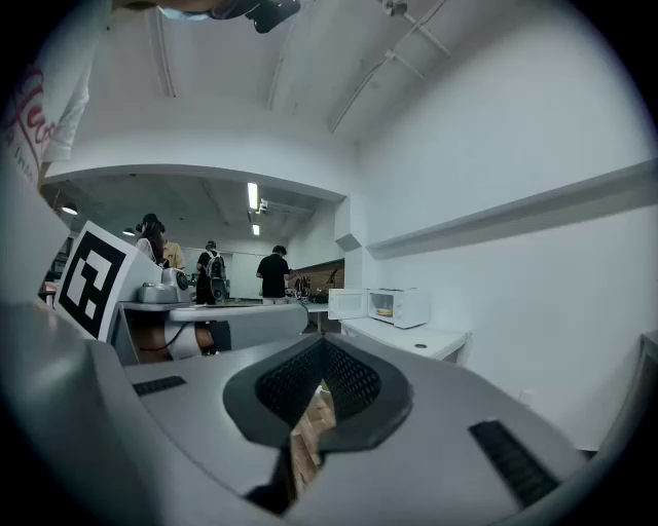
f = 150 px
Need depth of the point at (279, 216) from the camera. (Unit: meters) 5.058 meters
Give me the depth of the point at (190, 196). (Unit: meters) 3.602 meters
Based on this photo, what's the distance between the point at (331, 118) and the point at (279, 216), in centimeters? 371.1 centimeters
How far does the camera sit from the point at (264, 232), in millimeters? 5955 millimeters
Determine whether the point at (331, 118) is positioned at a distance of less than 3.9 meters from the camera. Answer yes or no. yes
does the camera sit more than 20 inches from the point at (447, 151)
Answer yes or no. yes
